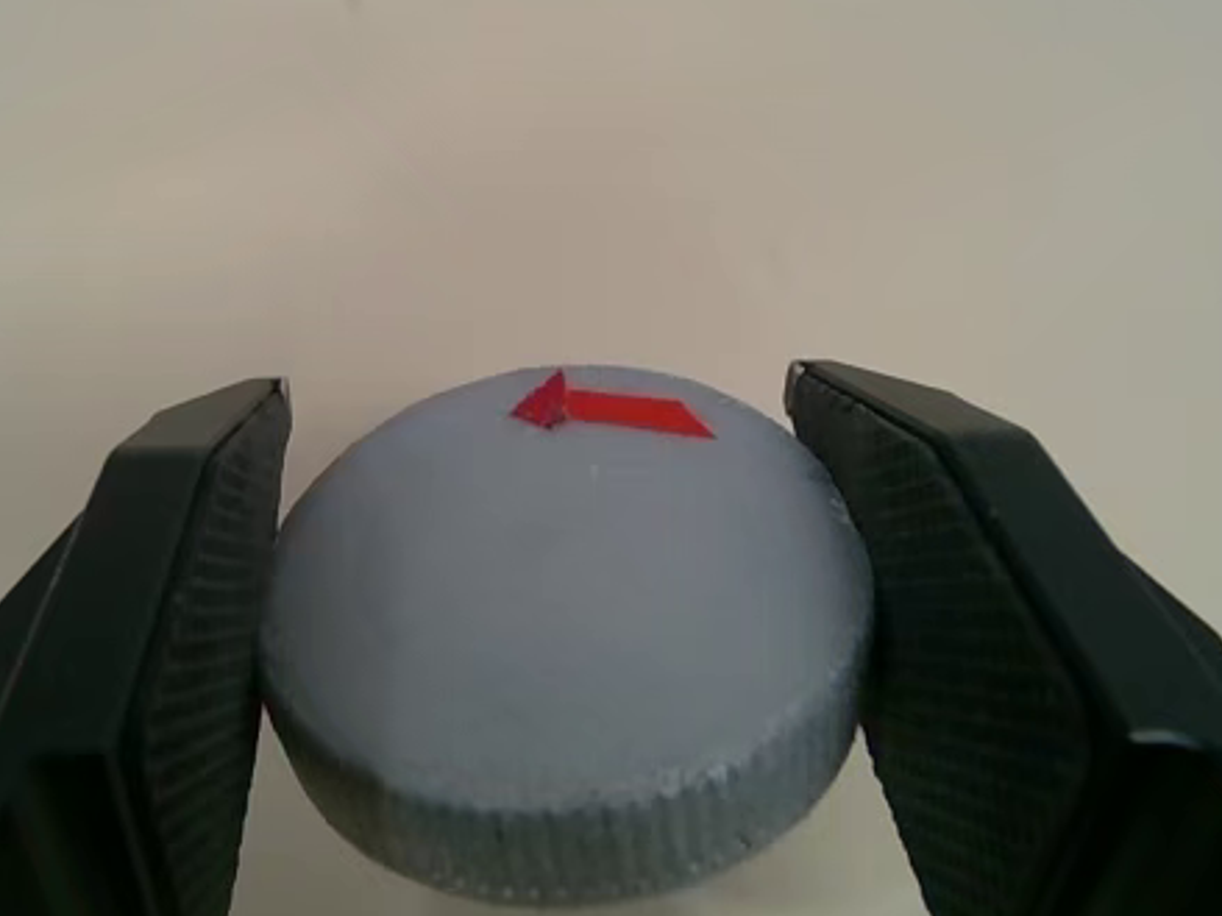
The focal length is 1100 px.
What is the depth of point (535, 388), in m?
0.092
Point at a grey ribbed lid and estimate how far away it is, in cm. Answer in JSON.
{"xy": [563, 652], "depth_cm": 7.2}
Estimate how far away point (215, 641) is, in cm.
7.1
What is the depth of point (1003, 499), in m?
0.068
